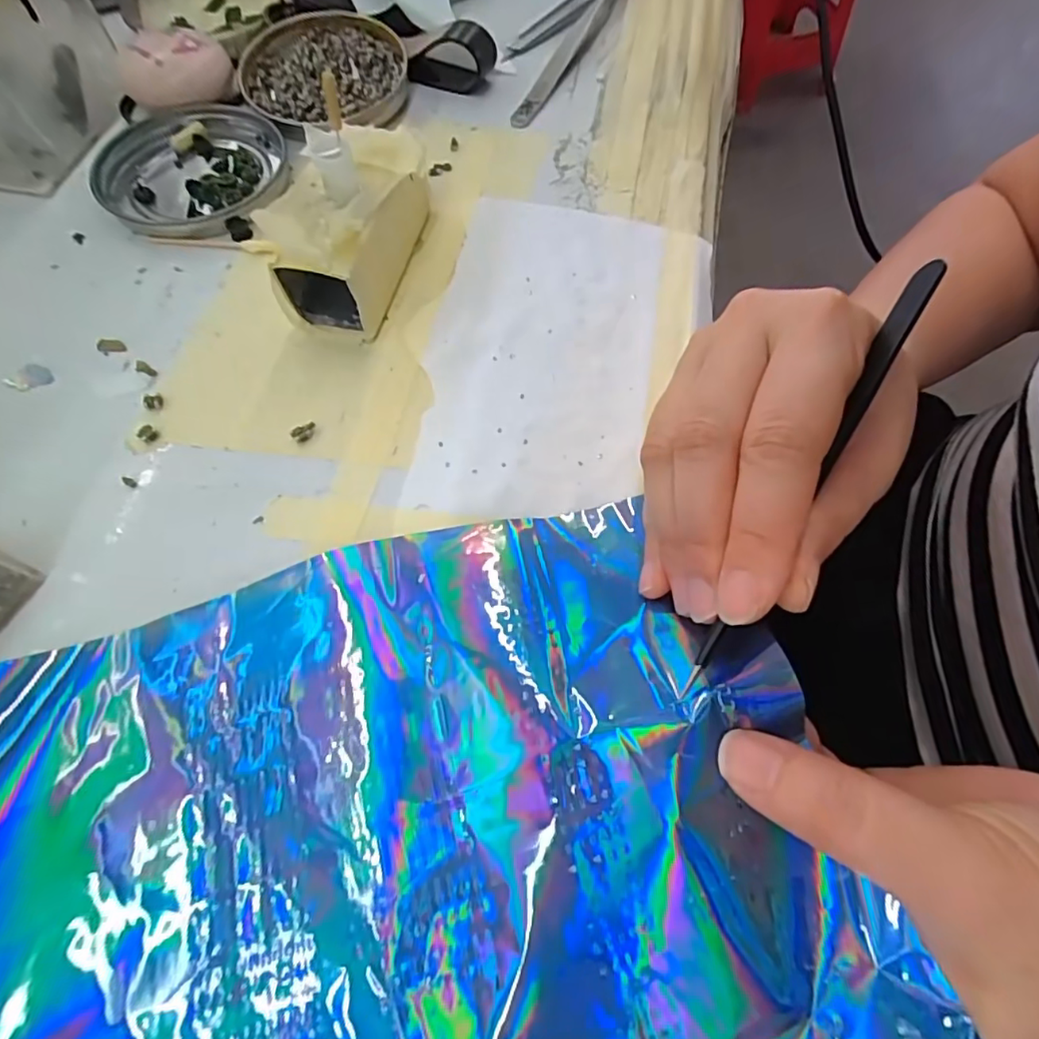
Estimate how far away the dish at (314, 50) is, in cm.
28.0
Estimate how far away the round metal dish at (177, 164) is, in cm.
25.2
